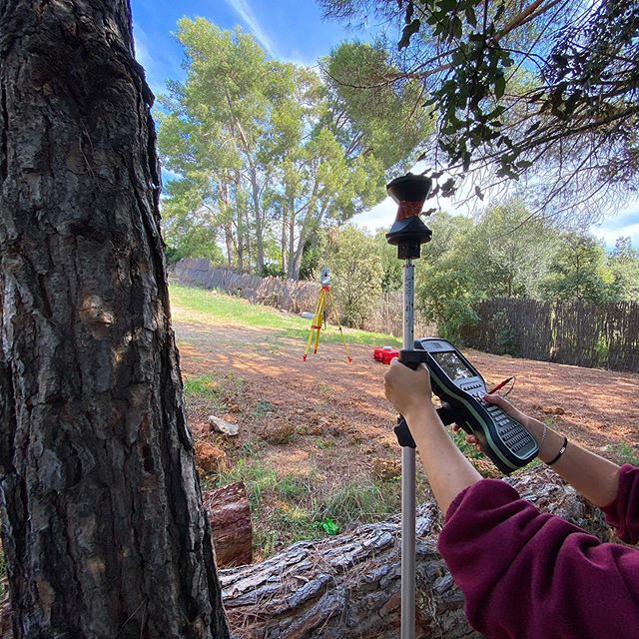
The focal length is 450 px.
Let's figure out how wide the pine tree trunk located at (372,576) is. Give it in meters. Leave out the unit.
0.40
For this image, determine the depth of the pine tree trunk located at (372,576). Give it in meters. Leave out the unit.
1.59
